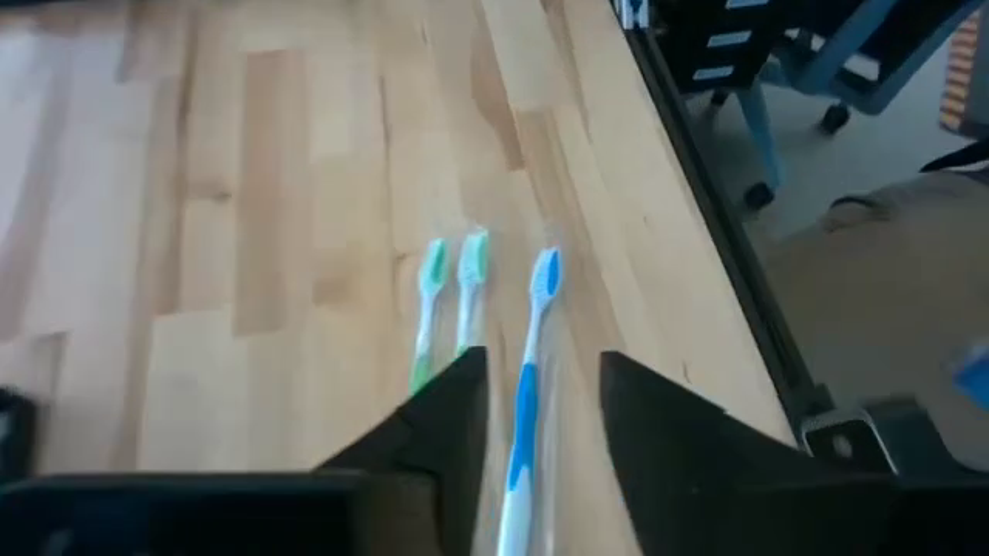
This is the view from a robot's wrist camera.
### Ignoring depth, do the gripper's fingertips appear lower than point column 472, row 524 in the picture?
No.

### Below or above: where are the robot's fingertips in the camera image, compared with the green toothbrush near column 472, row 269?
Below.

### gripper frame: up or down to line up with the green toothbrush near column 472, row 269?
Down.

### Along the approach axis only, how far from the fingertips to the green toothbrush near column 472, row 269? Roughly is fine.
17cm.

